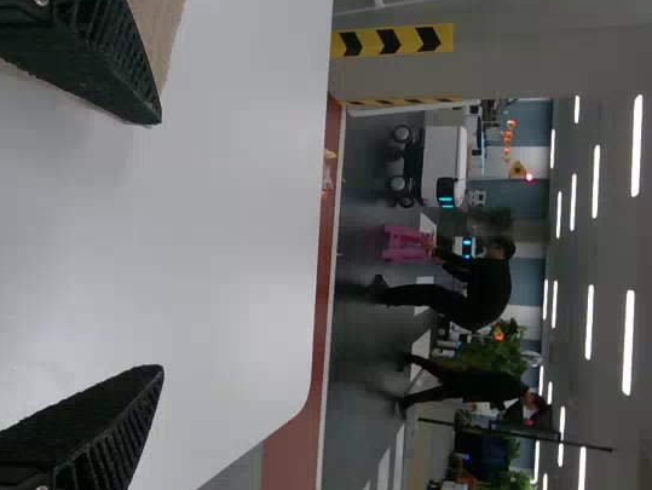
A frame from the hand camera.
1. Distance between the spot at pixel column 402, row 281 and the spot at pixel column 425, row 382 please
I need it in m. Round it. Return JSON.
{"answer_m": 2.6}
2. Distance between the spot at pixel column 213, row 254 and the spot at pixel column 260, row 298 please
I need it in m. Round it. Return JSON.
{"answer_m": 0.1}
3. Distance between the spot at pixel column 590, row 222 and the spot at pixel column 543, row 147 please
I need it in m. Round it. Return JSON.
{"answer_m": 1.8}
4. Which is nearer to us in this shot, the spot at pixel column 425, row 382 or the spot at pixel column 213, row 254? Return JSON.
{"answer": "spot at pixel column 213, row 254"}
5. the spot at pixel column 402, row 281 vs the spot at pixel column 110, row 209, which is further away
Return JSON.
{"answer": "spot at pixel column 402, row 281"}
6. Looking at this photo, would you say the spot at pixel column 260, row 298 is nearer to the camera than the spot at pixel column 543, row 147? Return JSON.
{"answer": true}
